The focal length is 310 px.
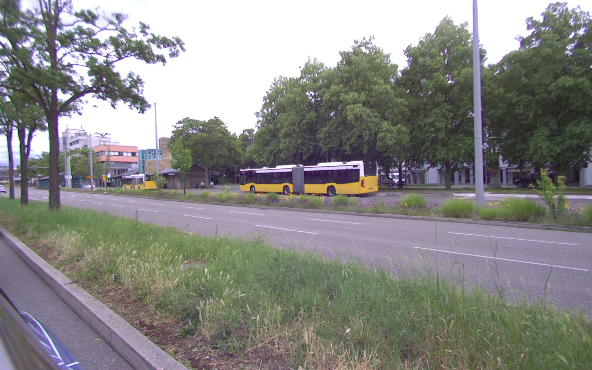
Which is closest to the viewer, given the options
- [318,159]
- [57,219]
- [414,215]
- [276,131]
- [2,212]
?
[57,219]

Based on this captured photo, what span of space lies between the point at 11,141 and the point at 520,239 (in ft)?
116

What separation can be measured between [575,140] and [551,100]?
12.3ft

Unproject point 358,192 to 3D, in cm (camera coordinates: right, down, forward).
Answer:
(562, 72, 2591)

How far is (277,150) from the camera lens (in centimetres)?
3863

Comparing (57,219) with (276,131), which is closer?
(57,219)

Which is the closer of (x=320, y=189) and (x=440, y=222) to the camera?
(x=440, y=222)

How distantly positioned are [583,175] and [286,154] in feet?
124

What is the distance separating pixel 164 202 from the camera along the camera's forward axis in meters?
28.8

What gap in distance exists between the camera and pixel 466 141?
27084mm

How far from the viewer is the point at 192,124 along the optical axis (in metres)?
55.5

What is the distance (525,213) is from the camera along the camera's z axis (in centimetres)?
1126

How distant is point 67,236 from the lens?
743 centimetres

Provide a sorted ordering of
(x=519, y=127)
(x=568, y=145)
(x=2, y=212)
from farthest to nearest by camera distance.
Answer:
(x=519, y=127) > (x=568, y=145) > (x=2, y=212)

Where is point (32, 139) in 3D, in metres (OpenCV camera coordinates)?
(-16.62, -2.79, 19.74)

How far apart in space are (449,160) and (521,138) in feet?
21.7

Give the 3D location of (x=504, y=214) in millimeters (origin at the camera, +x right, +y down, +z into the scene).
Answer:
(7965, 1106, 11480)

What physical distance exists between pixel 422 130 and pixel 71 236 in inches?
1129

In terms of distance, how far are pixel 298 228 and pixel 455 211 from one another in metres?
6.83

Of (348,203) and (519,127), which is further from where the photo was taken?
(519,127)

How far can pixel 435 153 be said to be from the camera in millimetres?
27888

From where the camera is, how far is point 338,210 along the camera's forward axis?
1674 cm

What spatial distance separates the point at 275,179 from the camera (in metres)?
34.8
